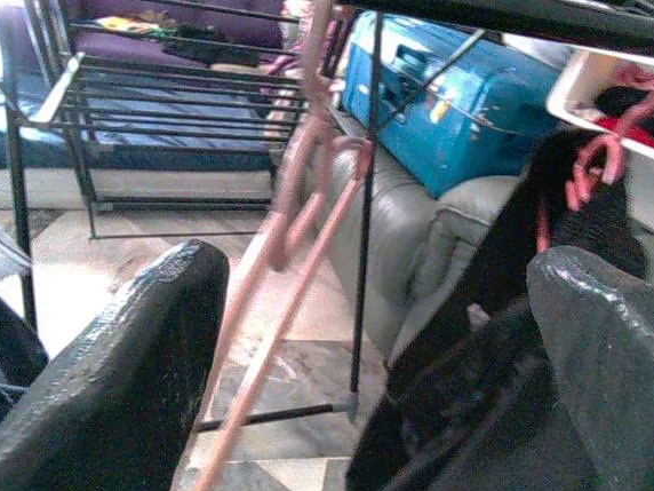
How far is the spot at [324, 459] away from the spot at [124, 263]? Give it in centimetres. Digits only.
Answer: 71.8
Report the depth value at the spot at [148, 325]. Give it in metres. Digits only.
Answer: 0.067
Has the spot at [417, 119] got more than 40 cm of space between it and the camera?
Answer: yep
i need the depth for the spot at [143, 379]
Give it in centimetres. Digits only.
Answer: 6.4
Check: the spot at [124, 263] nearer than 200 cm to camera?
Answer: yep
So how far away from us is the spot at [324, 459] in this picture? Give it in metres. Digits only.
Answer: 0.894
